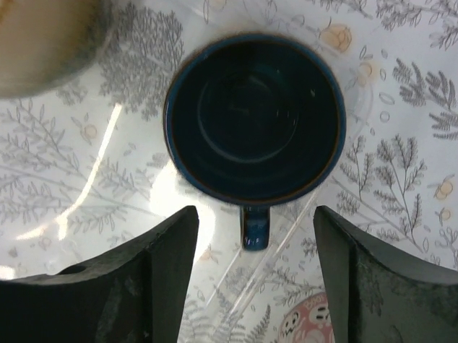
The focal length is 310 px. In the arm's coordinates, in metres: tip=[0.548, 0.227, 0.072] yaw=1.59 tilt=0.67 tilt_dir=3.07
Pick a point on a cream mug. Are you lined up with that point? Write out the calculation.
Cream mug: at (25, 40)
Going straight down, the gripper lands at: (250, 183)
Offset right in the image ≈ -0.079 m
Offset up in the image ≈ 0.072 m
Image right, in the arm's axes = (cos(yaw), sin(yaw)) = (cos(1.59), sin(1.59)) = (-0.019, 1.000)
Image up, in the arm's axes = (-sin(yaw), cos(yaw)) = (-1.000, -0.019)
Move = offset right × image right + offset up × image up = -0.079 × (-0.019, 1.000) + 0.072 × (-1.000, -0.019) = (-0.070, -0.080) m
New position = tip + move = (0.548, 0.227) + (-0.070, -0.080) = (0.478, 0.147) m
Length of the move = √((-0.070)² + (-0.080)²) = 0.106 m
Lined up (within 0.02 m)? 0.106 ≥ 0.02, so no
